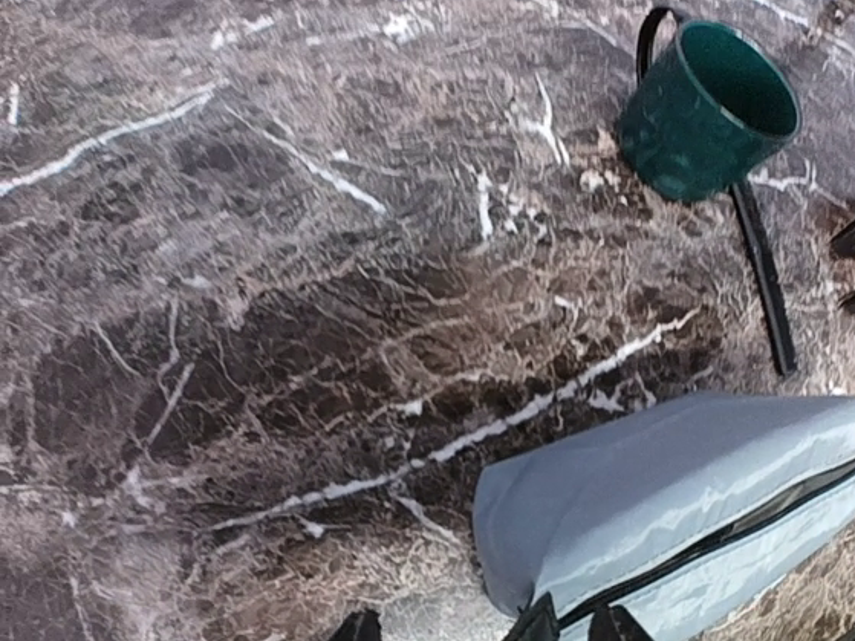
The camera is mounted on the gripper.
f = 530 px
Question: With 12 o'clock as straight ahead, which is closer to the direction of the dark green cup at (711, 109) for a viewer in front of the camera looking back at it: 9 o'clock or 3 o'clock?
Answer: 9 o'clock

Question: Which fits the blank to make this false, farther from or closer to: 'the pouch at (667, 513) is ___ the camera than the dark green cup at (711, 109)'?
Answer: Farther from

